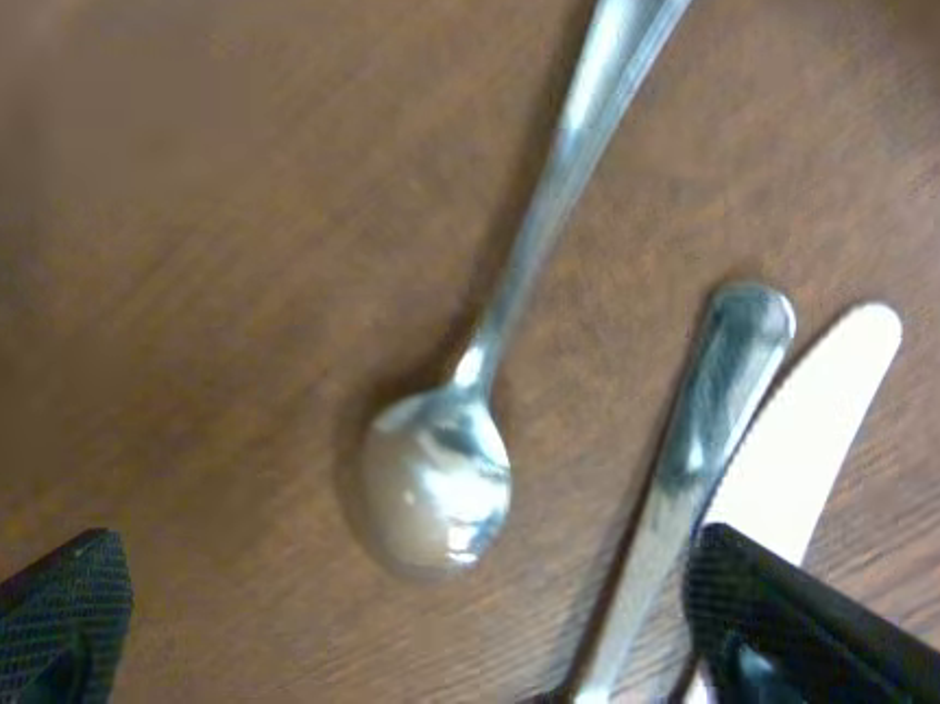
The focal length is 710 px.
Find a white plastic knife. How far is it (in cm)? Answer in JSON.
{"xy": [808, 432], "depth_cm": 16.1}
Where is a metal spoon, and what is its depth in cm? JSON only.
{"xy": [446, 478], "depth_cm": 18.9}
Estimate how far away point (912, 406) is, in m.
0.157
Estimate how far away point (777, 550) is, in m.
0.168
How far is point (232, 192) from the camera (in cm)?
20.2
